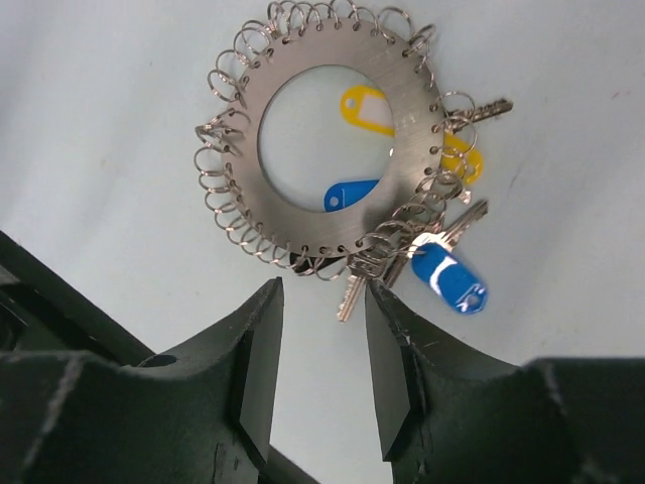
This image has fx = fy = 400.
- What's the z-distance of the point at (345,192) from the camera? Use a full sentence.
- The distance from the camera to the point at (345,192) is 238 millimeters.
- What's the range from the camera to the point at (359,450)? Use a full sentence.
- The camera depth at the point at (359,450) is 249 millimeters.
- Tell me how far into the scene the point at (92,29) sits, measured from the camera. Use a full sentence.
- The range from the camera to the point at (92,29) is 282 millimeters.
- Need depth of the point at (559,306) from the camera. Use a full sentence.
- The camera is separated from the point at (559,306) by 211 millimeters.
